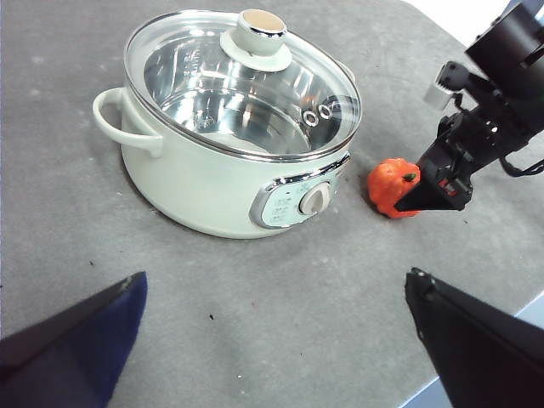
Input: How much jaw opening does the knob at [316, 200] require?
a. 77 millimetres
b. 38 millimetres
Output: b
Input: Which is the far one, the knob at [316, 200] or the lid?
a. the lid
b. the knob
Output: a
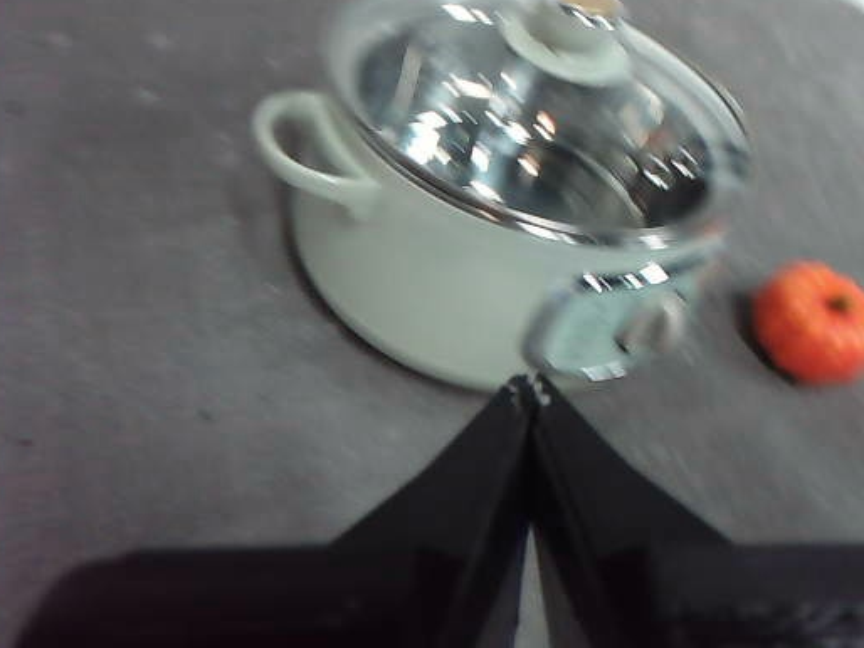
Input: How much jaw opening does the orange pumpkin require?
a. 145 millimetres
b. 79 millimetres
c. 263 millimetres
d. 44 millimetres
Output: b
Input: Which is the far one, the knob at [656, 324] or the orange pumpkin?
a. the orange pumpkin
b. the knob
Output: a
